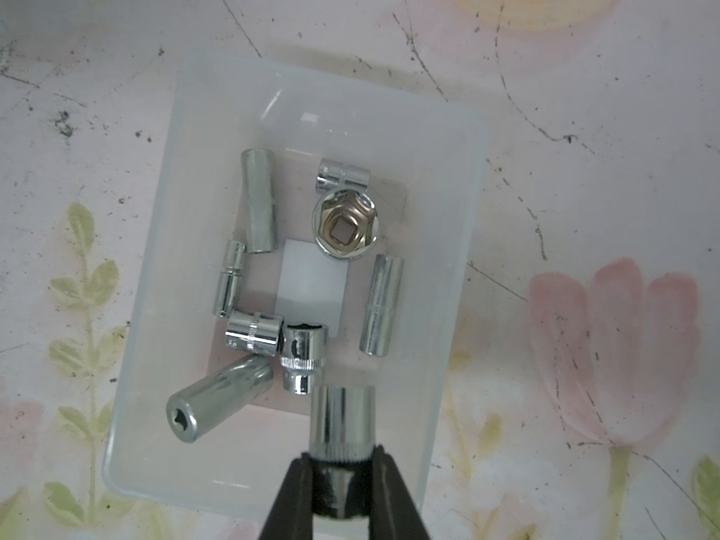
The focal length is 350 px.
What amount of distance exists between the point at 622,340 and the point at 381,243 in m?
0.148

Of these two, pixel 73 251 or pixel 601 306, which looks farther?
pixel 601 306

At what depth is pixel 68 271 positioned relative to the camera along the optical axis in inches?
7.02

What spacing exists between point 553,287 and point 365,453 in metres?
0.164

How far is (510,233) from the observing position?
206 mm

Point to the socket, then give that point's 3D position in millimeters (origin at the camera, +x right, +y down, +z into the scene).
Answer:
[342,417], at (-5, 35, 91)

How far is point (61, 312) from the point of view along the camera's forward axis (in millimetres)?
178

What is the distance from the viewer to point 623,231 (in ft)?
0.699

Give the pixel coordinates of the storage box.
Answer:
(461, 226)

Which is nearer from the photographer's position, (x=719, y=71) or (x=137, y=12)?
(x=137, y=12)

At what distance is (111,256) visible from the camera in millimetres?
181

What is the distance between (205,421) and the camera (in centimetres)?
14.1

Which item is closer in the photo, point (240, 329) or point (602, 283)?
point (240, 329)

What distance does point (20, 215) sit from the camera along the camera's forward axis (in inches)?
6.92

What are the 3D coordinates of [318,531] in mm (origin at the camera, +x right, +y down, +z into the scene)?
(-8, 47, 68)

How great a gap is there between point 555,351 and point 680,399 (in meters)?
0.078

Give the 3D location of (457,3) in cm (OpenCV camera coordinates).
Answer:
(5.4, -14.0, 20.4)

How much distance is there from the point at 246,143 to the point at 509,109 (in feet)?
0.486

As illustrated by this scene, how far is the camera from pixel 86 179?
18.0cm
